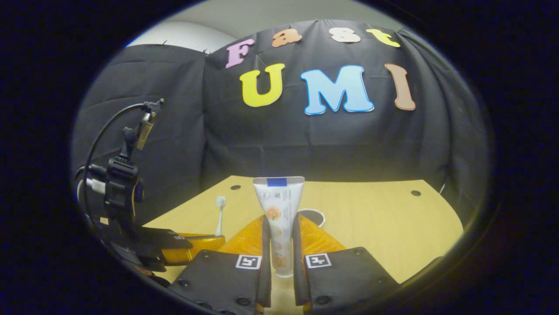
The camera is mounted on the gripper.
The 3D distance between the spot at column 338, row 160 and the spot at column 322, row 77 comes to 49.0 cm.
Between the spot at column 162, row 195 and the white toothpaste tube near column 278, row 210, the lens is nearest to the white toothpaste tube near column 278, row 210.
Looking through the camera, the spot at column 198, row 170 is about 102.8 cm away.
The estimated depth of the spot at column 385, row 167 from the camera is 55.8 cm.
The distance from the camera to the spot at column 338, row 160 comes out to 66.1 cm.
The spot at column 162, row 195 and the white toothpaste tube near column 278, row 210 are 124.1 cm apart.
